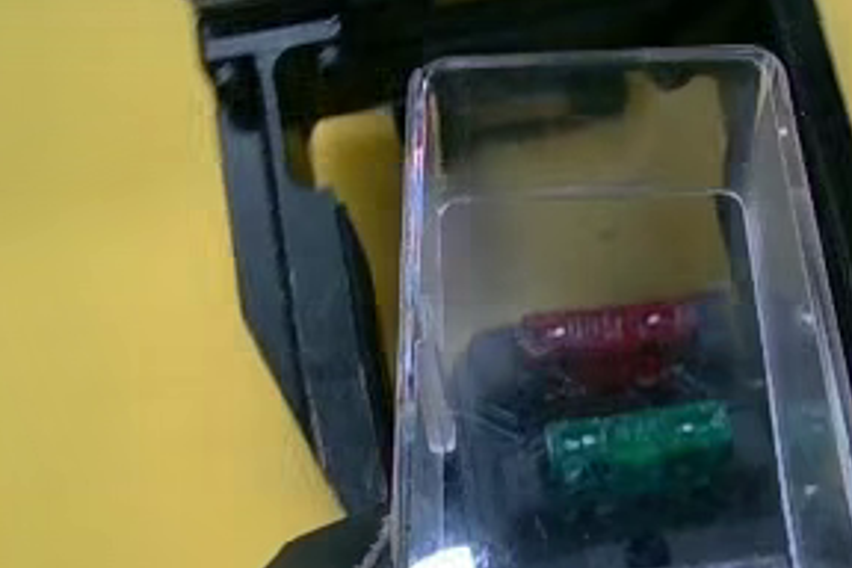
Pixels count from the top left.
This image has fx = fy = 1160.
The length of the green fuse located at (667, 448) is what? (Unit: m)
0.016 m

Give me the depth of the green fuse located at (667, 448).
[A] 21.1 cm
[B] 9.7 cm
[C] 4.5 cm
B

